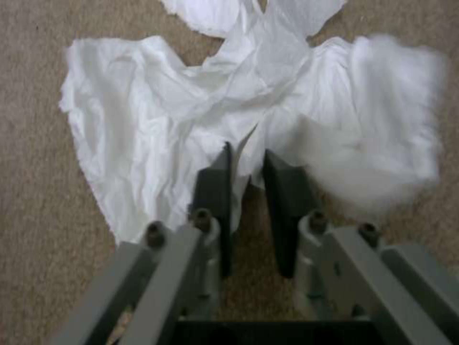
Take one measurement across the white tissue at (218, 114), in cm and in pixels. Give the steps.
True size ≈ 21.1 cm
Edge pixels: (70, 129), (442, 92)
Size in the image = √((442 - 70)² + (129 - 92)²) = 374 px
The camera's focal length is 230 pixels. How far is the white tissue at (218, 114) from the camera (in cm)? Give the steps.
Distance = focal length × true size / size in the image = 230 × 21.1 / 374 = 13.0 cm
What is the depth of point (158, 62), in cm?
13.7
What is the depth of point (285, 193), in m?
0.096
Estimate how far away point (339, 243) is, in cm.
7.1
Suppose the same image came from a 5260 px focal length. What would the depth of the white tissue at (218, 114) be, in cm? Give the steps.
Distance = focal length × true size / size in the image = 5260 × 21.1 / 374 = 296.8 cm
